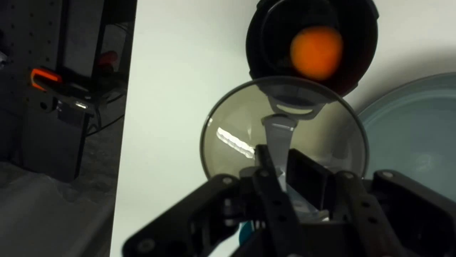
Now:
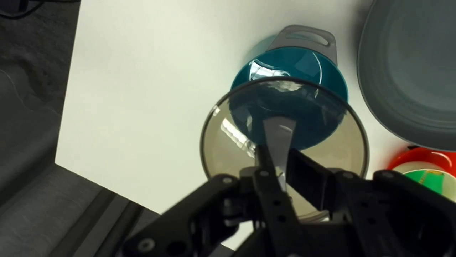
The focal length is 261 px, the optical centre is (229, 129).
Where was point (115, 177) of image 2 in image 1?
out of view
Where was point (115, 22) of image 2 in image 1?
[143, 181]
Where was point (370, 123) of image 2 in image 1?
hidden
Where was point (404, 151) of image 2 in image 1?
hidden
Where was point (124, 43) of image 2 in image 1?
[151, 193]
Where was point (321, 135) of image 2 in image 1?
moved
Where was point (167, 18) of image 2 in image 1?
[180, 174]
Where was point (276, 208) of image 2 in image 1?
on the gripper
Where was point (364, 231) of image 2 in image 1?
on the gripper
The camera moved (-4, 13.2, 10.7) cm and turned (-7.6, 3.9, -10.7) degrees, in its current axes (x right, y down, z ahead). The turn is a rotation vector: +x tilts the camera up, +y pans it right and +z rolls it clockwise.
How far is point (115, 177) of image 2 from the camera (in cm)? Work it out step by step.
Same point in image 1: out of view, so can't triangulate
Depth: about 47.7 cm
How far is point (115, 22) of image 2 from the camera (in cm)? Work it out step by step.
Same point in image 1: (143, 181)
Lens distortion: small
Corrected for the turn = (143, 181) rotated by (7.6, -3.9, 10.7) degrees = (119, 128)
Disparity in y = 128 - 22 = 106 px
Pixels from centre = 128 - 129 = -1 px
Depth = (focal length * move down - pixels from centre * move ahead) / disparity = (261 * 13.2 - (-1) * 10.7) / 106 = (3445.2 - (-10.7)) / 106 = 3455.9 / 106 = 32.6 cm
